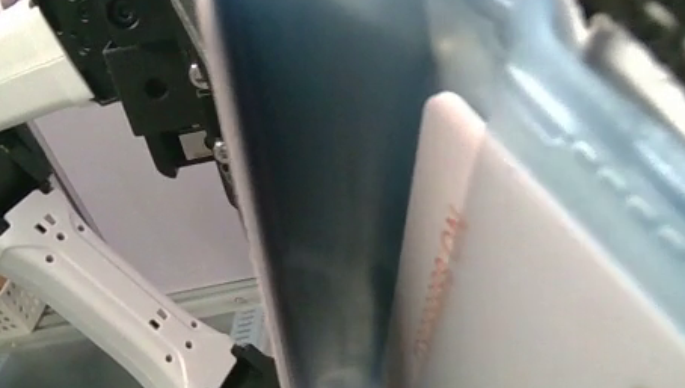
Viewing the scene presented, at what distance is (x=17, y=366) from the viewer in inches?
32.21

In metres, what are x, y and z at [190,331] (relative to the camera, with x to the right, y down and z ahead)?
(-0.113, 0.102, 0.472)

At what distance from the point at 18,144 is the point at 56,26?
0.631 feet

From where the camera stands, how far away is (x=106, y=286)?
44.9 cm

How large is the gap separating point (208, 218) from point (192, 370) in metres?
0.343

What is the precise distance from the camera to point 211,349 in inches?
18.69

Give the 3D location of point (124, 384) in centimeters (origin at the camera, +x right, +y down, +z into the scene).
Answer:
(-25.5, 22.2, 73.1)

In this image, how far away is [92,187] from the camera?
0.768m

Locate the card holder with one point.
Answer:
(338, 129)

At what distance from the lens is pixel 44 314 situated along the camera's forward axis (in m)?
0.907

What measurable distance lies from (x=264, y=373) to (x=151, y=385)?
85mm

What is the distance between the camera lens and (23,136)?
17.79 inches

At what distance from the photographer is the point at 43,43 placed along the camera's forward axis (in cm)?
29.8

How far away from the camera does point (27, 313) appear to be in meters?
0.873
